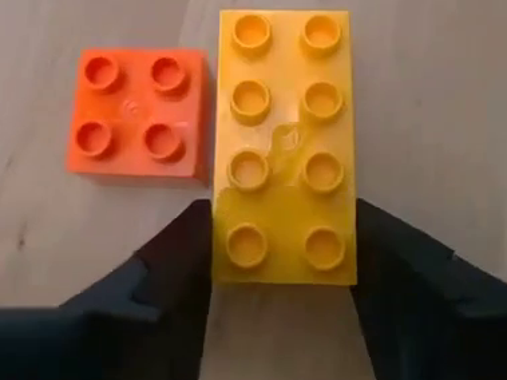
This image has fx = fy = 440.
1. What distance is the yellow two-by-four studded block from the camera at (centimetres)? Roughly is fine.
10
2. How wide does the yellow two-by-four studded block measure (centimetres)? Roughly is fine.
3
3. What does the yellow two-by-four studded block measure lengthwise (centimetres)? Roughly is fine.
6
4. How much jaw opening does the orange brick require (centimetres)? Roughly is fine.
3
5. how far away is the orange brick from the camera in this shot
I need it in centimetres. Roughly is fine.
10
